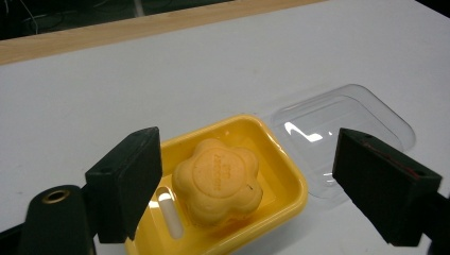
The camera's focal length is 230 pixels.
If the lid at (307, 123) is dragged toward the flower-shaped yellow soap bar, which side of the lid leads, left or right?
left
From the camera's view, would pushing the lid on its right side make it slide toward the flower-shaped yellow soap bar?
yes
